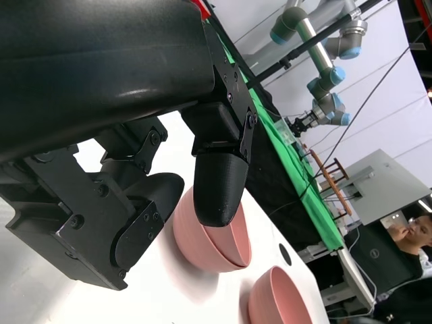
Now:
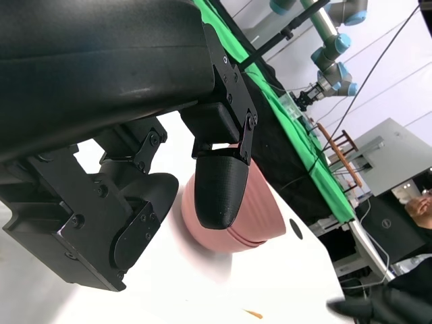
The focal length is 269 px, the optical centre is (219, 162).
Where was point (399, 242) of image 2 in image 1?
[386, 273]
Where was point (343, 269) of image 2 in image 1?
[330, 298]
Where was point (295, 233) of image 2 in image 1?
[284, 258]
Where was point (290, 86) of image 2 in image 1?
[286, 112]
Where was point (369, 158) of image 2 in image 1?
[359, 187]
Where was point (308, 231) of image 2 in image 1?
[296, 256]
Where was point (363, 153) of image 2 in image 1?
[354, 182]
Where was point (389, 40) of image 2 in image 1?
[381, 75]
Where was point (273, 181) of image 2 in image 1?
[265, 205]
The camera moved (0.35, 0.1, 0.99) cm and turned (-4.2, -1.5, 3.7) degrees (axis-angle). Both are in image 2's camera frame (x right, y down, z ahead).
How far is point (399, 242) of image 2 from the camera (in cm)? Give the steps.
In image 1: (386, 273)
Lens distortion: small
Without the rotation = (386, 273) rotated by (4.2, 1.5, -3.7) degrees = (398, 241)
Parallax in x = 398 - 399 = -1 px, too small to triangulate
Depth by eye: about 143.2 cm
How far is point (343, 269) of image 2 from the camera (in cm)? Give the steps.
In image 1: (330, 298)
Lens distortion: small
Without the rotation = (330, 298) rotated by (4.2, 1.5, -3.7) degrees = (342, 268)
Parallax in x = 342 - 343 = -1 px, too small to triangulate
Depth by eye: about 133.6 cm
